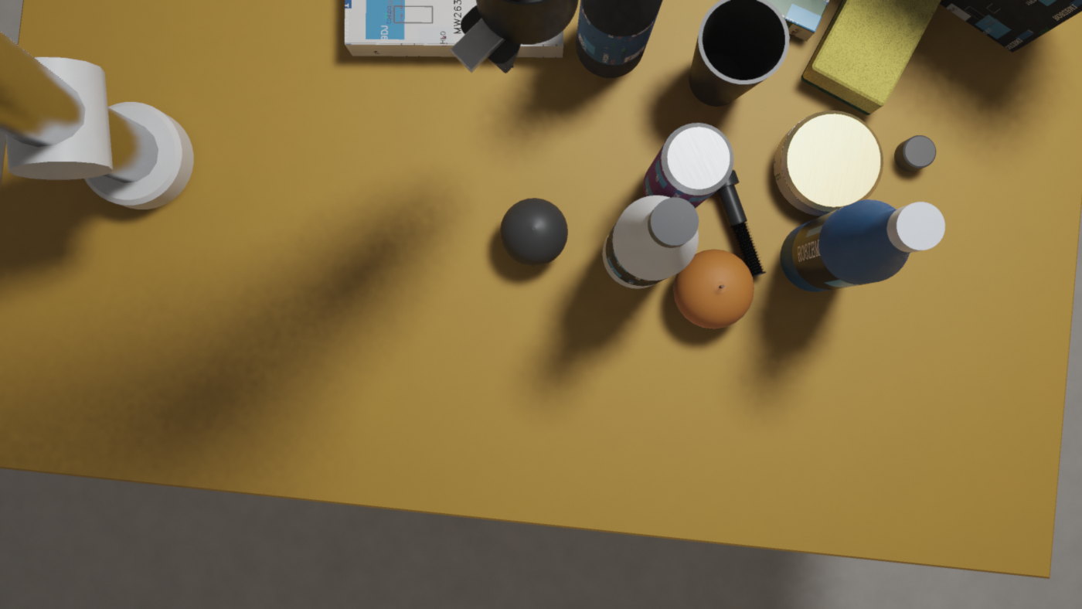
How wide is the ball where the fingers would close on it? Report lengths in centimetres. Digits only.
5.5
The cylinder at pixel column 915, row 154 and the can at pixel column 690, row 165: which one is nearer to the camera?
can
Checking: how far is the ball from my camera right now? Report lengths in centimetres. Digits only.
77.3
